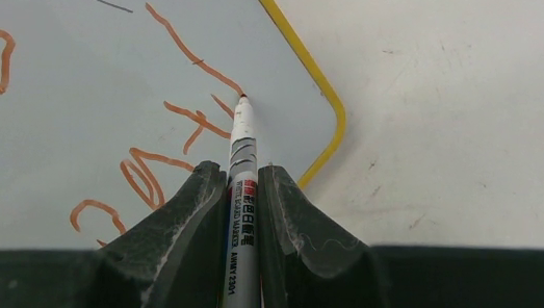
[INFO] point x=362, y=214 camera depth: 24.9 centimetres
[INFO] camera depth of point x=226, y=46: 18.1 centimetres
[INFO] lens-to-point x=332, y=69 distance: 28.4 centimetres
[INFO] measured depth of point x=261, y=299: 9.8 centimetres
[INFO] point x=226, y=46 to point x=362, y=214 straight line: 12.3 centimetres
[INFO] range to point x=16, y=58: 14.3 centimetres
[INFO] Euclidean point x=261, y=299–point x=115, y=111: 10.1 centimetres
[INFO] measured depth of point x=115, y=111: 16.8 centimetres
